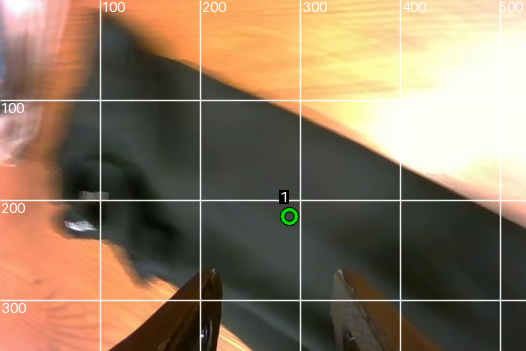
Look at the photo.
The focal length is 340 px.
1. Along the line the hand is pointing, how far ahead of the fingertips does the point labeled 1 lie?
In the pointing direction, the distance still to close between the jaws and the point labeled 1 is 5 in.
